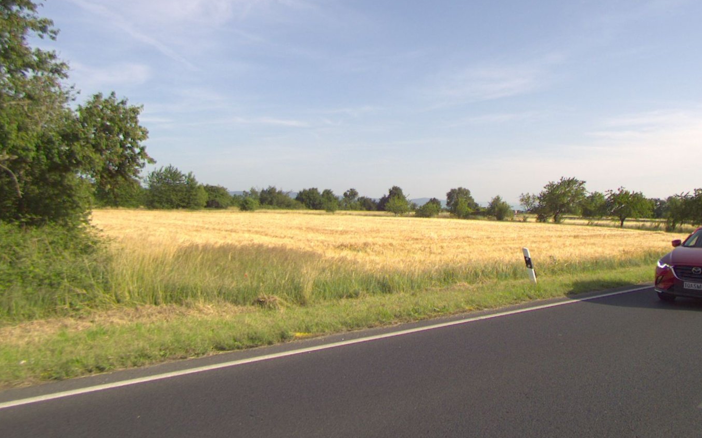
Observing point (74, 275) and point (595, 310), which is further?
point (74, 275)

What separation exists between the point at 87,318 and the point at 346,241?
51.5 ft

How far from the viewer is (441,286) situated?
43.1 ft

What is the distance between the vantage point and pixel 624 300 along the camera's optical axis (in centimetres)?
986

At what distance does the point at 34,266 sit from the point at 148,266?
1946 millimetres

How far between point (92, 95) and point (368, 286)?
1328cm

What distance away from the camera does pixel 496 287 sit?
38.9ft

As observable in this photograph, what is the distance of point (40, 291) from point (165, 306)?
79.1 inches

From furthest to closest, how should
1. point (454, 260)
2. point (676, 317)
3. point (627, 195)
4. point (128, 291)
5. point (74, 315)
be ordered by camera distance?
point (627, 195), point (454, 260), point (128, 291), point (74, 315), point (676, 317)

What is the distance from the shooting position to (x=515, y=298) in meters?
9.76

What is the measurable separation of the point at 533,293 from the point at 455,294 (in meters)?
1.52

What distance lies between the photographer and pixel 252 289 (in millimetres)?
10649

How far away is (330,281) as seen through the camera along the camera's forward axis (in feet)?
37.9

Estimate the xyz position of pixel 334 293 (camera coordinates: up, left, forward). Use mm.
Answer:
(-1580, 356, 11327)

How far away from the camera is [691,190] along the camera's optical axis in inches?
2376

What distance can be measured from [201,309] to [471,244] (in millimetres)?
18268

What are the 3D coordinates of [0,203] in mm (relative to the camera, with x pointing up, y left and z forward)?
(579, 13415, 19971)

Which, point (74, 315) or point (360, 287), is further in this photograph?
point (360, 287)

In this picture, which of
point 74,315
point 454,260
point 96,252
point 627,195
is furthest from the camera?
point 627,195

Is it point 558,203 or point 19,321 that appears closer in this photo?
point 19,321

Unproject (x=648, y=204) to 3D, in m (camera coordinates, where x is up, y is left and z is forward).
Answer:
(1.79, -37.71, 64.81)

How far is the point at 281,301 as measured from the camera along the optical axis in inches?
409

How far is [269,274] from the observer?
1165 centimetres
